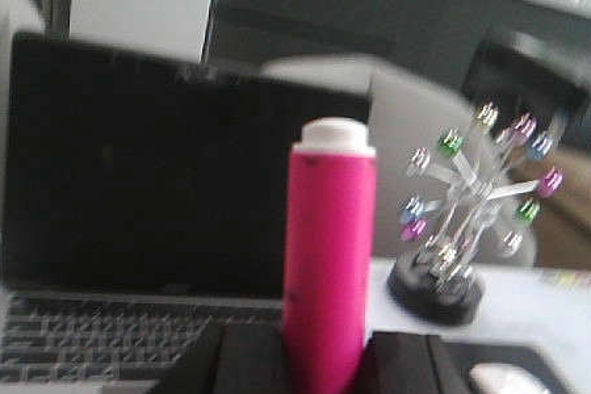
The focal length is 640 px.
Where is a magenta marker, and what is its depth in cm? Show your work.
Location: (332, 160)
Edges: (285, 346), (361, 350)
Size in the image = sqrt((361 - 285)^2 + (350 - 346)^2) = 76 px
Real size ≈ 1.3 cm
Distance = focal length * real size / size in the image = 640 * 1.3 / 76 = 10.9 cm
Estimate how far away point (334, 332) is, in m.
0.106
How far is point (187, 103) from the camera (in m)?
0.535
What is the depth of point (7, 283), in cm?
54.0
